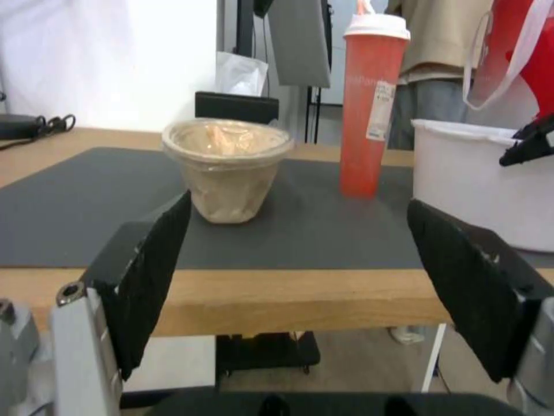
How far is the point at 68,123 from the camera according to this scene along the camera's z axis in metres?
0.728

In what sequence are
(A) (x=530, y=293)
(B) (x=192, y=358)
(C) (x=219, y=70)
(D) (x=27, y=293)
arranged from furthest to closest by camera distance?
(B) (x=192, y=358), (C) (x=219, y=70), (D) (x=27, y=293), (A) (x=530, y=293)

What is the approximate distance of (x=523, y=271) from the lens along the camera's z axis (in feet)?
0.254

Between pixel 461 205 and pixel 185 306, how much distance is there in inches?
12.28

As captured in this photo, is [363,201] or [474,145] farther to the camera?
[363,201]

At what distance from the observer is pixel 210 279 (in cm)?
22.3

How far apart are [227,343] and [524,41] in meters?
1.083

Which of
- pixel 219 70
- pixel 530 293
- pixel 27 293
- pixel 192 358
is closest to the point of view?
pixel 530 293

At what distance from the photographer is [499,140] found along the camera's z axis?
0.282 meters

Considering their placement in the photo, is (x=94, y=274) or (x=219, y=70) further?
(x=219, y=70)

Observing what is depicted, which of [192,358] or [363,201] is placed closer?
[363,201]

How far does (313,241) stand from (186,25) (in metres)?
0.665

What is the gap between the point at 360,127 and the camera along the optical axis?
39.1 cm

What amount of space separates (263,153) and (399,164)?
523mm

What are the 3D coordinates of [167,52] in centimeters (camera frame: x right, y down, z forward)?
(-29.6, -31.7, 75.6)

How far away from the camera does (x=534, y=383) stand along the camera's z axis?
7.0cm

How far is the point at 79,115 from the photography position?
759 millimetres

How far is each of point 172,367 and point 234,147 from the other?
83.1 cm

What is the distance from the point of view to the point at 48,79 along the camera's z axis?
732 mm

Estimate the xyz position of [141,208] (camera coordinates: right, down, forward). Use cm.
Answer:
(-15.8, 0.0, 32.6)

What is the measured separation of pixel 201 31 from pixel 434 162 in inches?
25.80

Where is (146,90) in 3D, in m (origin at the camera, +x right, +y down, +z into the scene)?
(-0.358, -0.244, 0.768)

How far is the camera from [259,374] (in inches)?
44.30
